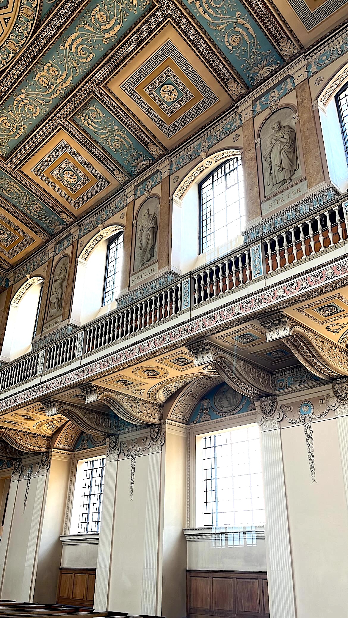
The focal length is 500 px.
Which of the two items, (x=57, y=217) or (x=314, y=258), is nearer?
(x=314, y=258)

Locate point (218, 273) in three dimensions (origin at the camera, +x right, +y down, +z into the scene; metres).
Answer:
(0.91, -0.73, 10.28)

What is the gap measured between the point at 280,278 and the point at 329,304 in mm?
949

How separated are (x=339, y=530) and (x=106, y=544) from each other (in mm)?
6777

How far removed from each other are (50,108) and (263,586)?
43.2 ft

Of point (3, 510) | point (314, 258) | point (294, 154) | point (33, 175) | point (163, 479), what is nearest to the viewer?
point (314, 258)

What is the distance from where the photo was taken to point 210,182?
13773 millimetres

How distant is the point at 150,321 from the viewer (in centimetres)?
1141

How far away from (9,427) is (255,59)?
43.7 feet

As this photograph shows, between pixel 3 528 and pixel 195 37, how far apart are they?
17067 millimetres

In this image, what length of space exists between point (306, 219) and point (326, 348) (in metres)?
2.55

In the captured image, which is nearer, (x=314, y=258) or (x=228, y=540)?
(x=314, y=258)

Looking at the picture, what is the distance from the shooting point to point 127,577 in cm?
1262

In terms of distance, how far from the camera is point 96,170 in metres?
15.6

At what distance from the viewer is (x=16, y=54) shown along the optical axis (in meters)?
12.9

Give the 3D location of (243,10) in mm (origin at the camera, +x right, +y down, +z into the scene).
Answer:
(1579, -6755, 11414)

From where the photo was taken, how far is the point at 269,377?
11.2 meters

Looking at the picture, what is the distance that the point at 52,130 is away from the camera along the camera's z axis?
14781 millimetres

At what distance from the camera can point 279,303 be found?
8719 millimetres

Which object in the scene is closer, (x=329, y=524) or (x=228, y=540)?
(x=329, y=524)

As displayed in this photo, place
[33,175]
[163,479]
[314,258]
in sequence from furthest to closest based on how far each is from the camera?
1. [33,175]
2. [163,479]
3. [314,258]

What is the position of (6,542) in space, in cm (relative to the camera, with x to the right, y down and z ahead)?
(-576, 805, 1741)

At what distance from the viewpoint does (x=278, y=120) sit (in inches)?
452
